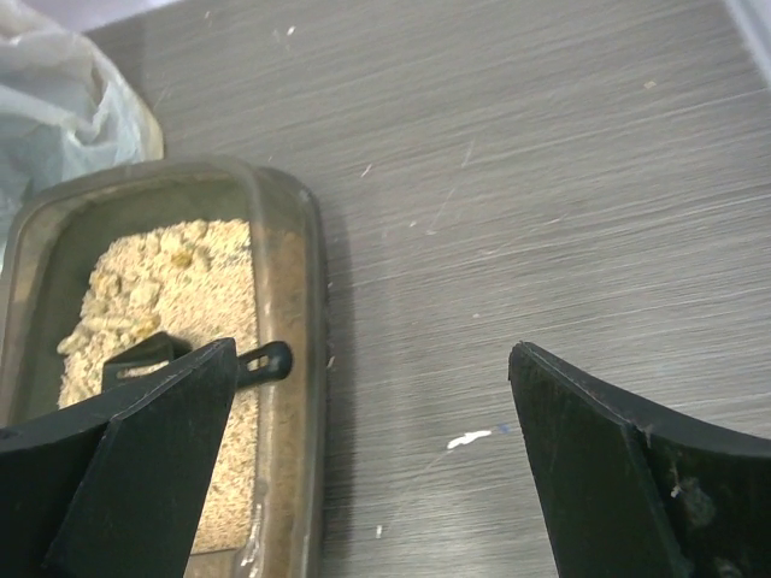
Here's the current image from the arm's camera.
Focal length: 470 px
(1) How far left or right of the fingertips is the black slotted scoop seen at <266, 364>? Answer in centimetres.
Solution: 6.1 centimetres left
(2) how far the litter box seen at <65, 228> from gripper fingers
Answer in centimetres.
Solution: 37.3 centimetres
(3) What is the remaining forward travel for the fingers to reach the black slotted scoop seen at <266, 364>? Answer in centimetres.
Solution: 6.0 centimetres
